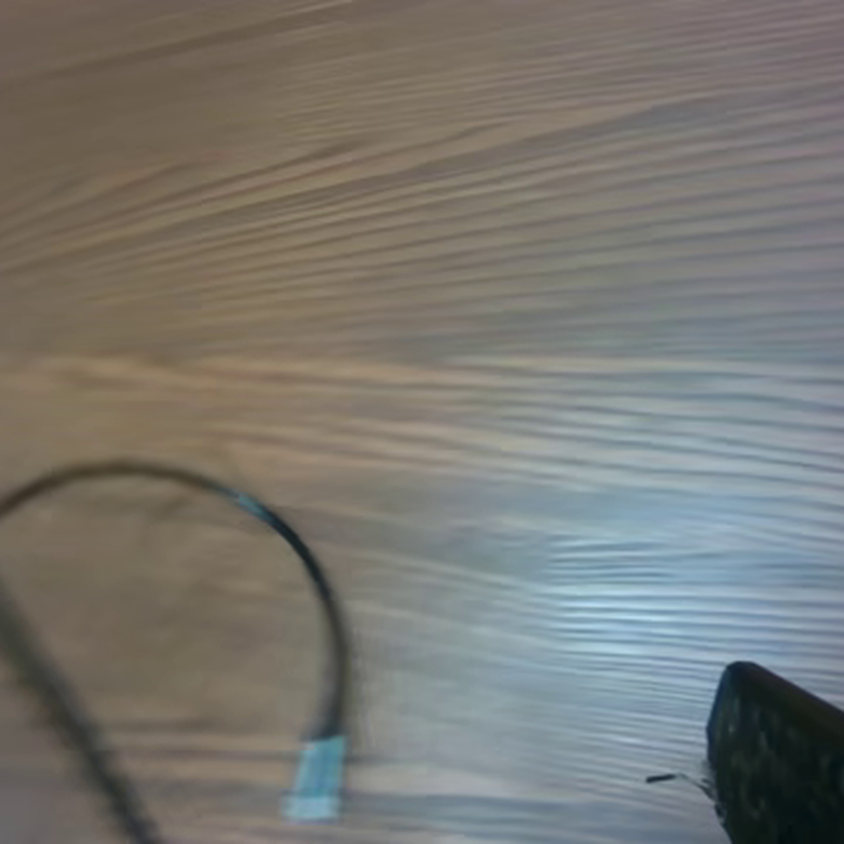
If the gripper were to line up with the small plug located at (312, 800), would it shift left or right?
left
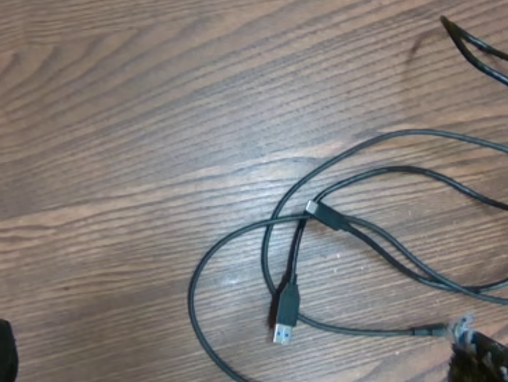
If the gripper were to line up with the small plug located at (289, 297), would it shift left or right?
right
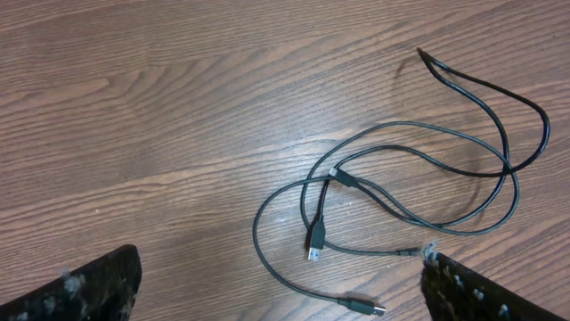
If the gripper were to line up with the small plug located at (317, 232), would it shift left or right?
right
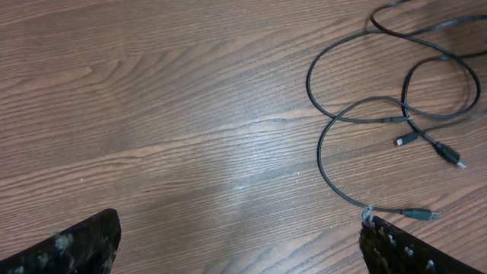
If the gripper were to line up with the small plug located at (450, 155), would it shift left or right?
right
